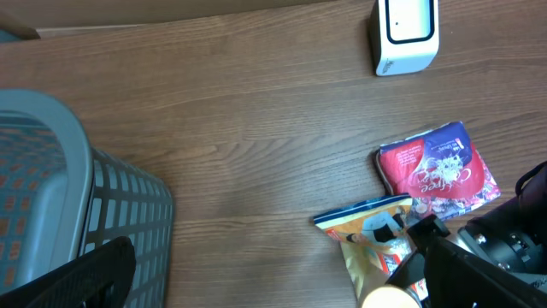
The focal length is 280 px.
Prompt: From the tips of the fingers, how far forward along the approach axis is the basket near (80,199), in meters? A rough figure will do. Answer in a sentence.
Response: To be level with the basket near (80,199), the gripper must still advance 0.09 m.

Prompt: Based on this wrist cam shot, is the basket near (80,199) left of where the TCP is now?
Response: Yep

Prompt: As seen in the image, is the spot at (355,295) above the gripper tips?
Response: Nope.

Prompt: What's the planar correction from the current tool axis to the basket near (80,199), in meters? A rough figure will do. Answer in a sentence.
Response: Aligning the claw with the basket near (80,199) in gripper coordinates takes 0.14 m to the left and 0.04 m down.

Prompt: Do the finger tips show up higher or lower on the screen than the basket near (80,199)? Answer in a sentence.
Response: The finger tips are lower in the photo.

